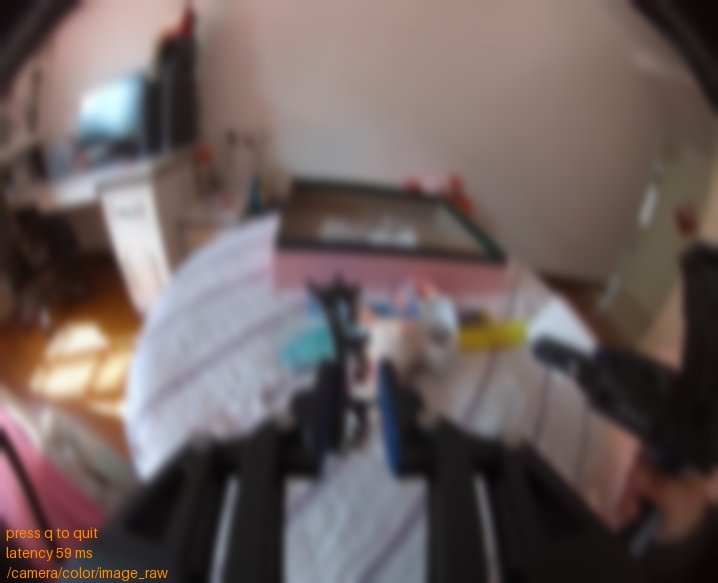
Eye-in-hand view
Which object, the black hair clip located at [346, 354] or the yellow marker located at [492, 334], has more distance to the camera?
the yellow marker

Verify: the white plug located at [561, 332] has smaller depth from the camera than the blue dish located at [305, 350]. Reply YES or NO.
YES

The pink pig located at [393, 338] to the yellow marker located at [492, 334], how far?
0.140m

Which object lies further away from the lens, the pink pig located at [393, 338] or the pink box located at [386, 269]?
the pink box

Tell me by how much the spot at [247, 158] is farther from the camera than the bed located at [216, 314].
0.989m

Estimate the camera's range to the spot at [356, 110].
1.167m

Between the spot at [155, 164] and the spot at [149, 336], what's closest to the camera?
the spot at [149, 336]

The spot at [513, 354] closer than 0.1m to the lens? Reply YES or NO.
NO

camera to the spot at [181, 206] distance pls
1.033m

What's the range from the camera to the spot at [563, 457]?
0.153m

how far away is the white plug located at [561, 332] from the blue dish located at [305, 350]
0.201m

